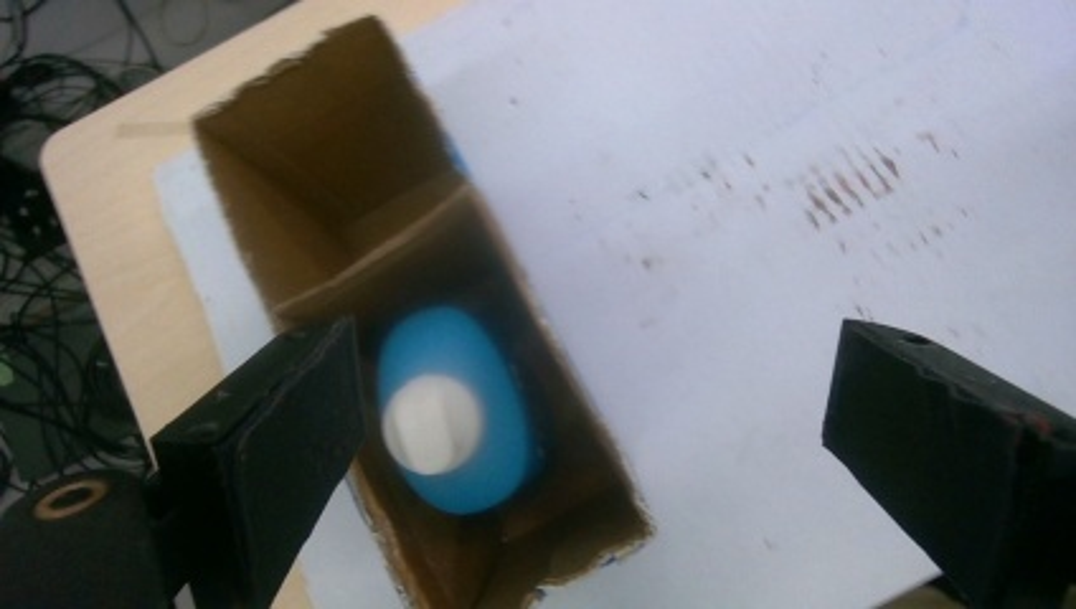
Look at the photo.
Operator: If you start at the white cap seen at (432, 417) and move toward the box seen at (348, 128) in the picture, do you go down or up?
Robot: up
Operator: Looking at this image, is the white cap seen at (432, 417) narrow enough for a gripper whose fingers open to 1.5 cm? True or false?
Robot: false
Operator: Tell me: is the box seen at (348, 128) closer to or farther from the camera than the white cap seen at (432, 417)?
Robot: farther
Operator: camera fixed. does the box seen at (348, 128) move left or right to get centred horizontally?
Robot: right
